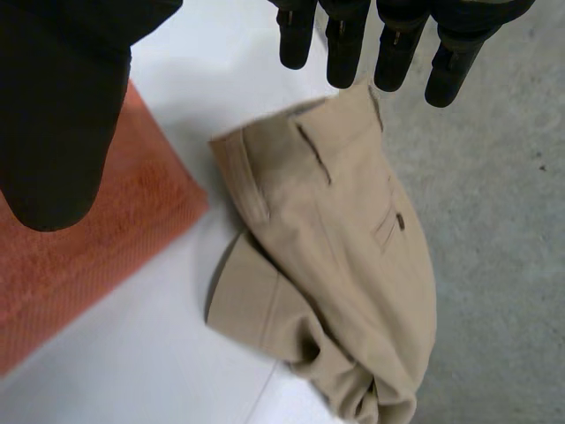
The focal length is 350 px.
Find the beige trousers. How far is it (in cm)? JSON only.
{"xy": [328, 291], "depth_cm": 21.5}
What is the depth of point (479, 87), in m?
0.498
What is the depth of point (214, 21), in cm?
30.6
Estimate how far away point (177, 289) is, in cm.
19.6
